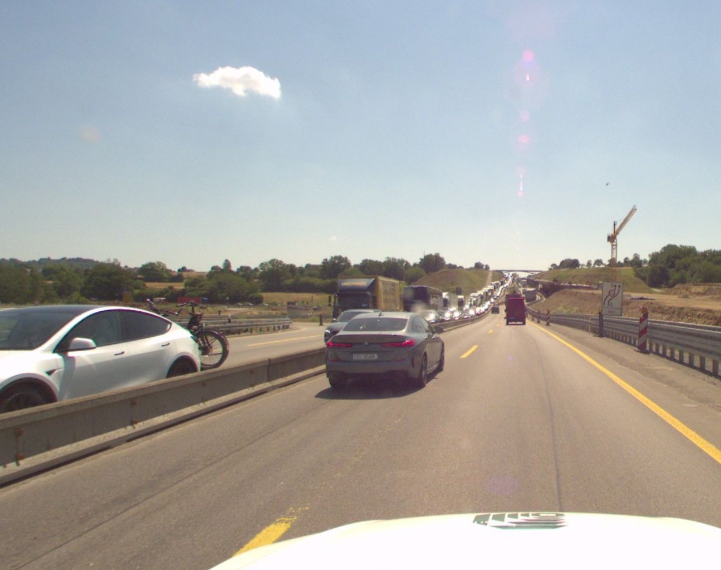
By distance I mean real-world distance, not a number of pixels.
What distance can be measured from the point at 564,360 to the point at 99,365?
10870 millimetres

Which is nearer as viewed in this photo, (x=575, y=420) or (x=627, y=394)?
(x=575, y=420)

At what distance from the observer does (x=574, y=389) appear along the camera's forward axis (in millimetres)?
9189

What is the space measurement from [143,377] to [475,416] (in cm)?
482

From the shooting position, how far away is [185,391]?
27.8ft

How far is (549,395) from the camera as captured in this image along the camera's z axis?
8.85 metres

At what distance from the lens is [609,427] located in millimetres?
6334

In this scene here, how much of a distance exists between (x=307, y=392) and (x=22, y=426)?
501 centimetres

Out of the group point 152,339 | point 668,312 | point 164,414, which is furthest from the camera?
point 668,312

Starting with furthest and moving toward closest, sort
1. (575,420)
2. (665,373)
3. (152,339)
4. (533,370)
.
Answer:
(533,370) → (665,373) → (152,339) → (575,420)

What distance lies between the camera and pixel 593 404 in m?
7.86

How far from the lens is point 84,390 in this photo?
8085 mm

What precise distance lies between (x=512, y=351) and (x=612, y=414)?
11.0m

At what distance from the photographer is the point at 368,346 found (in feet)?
30.5

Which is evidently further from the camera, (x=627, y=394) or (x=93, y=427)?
(x=627, y=394)

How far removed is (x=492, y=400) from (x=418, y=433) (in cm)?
243

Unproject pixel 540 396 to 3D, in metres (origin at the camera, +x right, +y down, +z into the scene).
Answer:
(2.97, 1.82, 8.82)

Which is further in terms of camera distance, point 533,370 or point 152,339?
point 533,370

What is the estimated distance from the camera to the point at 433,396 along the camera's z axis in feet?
30.8

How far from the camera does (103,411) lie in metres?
6.98

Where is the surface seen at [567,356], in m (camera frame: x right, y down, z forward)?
(6.14, 2.10, 15.74)

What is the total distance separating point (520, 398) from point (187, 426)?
186 inches

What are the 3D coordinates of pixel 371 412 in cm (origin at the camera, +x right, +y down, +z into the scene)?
(22, 183, 836)
